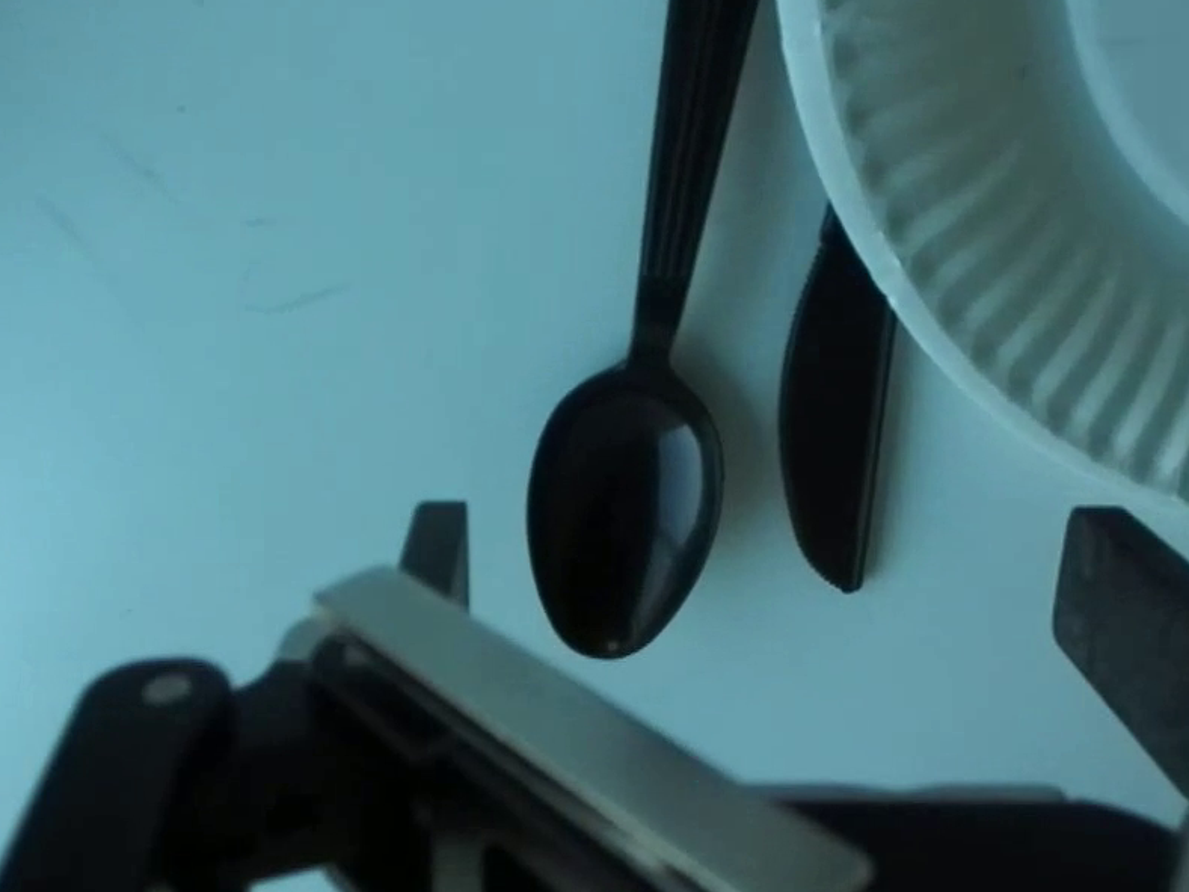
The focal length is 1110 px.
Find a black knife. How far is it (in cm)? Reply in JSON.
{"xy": [836, 427], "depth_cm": 20.5}
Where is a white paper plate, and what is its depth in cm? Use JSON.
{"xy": [945, 201], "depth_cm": 17.4}
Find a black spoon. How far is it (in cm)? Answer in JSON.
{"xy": [625, 510], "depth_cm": 20.7}
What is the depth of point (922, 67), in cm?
16.5
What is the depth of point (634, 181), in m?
0.19
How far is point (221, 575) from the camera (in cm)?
23.9
